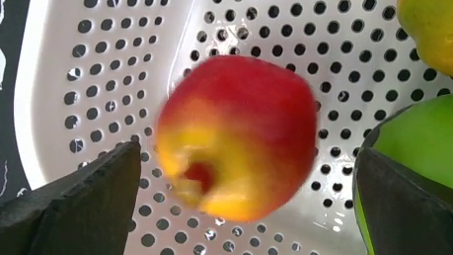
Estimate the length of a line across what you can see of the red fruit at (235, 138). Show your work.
Actual span ≈ 7.2 cm
Edges: (226, 218), (246, 57)
Span in pixels = √((246 - 226)² + (218 - 57)²) = 162 px
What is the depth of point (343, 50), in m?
0.201
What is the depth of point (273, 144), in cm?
15.7
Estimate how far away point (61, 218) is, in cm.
8.7
